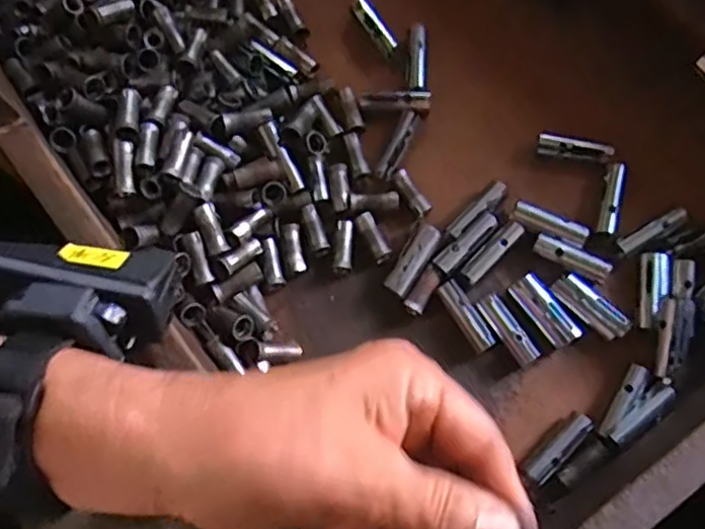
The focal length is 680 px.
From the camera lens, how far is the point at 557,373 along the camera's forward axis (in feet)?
1.05

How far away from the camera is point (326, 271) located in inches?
13.35

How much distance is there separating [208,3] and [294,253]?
0.15 m

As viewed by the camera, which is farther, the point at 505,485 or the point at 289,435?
the point at 505,485

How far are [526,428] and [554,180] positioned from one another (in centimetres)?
12.4

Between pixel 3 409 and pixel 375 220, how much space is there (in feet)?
0.62

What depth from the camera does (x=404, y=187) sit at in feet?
1.11

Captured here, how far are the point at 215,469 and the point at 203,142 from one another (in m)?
0.18

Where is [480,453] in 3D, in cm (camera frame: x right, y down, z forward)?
(4.3, 6.4, 22.8)

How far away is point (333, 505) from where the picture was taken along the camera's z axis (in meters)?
0.20

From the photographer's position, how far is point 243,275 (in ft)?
1.06

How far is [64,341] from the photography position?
9.31 inches

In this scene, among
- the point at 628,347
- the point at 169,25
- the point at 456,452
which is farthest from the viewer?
the point at 169,25

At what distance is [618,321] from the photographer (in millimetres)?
313

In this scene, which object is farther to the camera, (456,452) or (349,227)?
(349,227)

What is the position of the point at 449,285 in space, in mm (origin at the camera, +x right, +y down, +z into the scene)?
(46, 10, 323)

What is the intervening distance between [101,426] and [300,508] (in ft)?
0.22

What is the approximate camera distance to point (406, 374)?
0.23m

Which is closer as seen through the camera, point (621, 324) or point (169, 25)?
point (621, 324)

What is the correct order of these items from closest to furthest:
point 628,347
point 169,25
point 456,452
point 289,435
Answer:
point 289,435, point 456,452, point 628,347, point 169,25

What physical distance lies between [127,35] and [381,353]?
21.8cm

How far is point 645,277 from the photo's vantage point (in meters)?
0.32

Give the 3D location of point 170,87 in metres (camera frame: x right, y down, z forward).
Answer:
(-0.091, -0.089, 0.339)
